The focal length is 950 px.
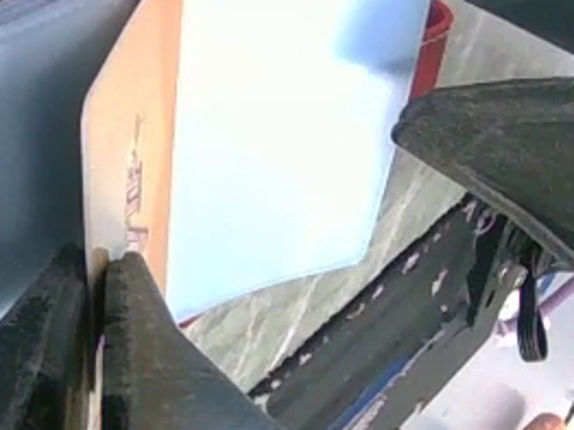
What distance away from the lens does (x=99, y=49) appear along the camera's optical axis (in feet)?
0.450

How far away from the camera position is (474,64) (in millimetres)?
298

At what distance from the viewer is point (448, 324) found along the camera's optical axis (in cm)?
40.3

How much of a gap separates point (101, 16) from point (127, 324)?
5.1cm

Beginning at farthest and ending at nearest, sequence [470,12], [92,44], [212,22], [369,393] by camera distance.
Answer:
[369,393]
[470,12]
[212,22]
[92,44]

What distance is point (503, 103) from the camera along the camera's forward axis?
6.75 inches

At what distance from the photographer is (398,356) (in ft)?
1.225

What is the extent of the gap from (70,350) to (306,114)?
98mm

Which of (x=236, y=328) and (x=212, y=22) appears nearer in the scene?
(x=212, y=22)

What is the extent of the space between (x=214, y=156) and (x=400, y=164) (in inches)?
4.56

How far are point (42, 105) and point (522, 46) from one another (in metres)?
0.226

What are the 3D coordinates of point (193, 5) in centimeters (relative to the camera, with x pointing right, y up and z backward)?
(-1.6, 3.6, -15.9)

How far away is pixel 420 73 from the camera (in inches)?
10.07

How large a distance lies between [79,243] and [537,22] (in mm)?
129

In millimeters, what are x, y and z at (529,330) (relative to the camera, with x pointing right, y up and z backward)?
(95, -46, -402)

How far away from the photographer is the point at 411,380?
0.398 m

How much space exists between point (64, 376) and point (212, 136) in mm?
90

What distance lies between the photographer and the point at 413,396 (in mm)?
414

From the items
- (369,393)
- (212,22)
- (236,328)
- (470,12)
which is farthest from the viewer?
(369,393)

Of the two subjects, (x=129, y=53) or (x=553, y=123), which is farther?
(x=553, y=123)

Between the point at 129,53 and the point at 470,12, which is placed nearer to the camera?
the point at 129,53

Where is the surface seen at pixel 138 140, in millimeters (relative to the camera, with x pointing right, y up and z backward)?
(-24, 12, -149)

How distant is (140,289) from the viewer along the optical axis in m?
0.121
